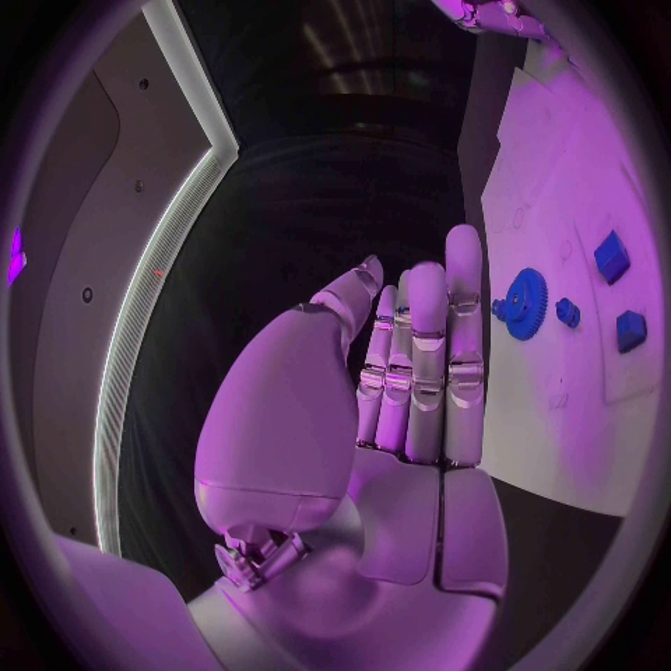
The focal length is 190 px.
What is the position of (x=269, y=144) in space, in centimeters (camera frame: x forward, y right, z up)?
(116.2, -55.2, 122.3)

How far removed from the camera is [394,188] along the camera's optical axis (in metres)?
0.741

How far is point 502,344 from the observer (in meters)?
0.181

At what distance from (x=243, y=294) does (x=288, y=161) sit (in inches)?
30.96

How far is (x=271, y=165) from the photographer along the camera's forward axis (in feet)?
3.409

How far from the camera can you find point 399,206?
710mm

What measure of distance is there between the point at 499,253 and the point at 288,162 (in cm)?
124.1

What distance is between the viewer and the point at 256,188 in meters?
1.000

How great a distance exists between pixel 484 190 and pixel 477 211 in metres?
0.040

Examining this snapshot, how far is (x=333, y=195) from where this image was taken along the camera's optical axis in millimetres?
811

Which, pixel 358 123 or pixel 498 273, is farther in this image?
pixel 358 123

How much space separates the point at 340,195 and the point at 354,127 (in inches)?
23.33

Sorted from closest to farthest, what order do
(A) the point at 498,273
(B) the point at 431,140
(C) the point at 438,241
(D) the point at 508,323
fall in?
(D) the point at 508,323
(A) the point at 498,273
(C) the point at 438,241
(B) the point at 431,140

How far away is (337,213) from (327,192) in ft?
0.472

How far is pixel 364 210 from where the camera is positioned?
744 mm

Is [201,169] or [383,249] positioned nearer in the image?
[383,249]

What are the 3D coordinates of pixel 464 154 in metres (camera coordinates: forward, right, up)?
(0.366, 0.353, 0.407)

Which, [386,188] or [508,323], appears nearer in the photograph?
[508,323]

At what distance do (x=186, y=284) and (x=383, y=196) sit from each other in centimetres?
116.0

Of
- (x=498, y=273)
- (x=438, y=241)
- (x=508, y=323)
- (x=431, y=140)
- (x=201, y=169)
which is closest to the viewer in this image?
(x=508, y=323)

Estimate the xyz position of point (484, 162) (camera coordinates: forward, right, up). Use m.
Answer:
(0.251, 0.292, 0.278)

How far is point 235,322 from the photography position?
2.456 feet

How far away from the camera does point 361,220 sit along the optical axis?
2.406 ft
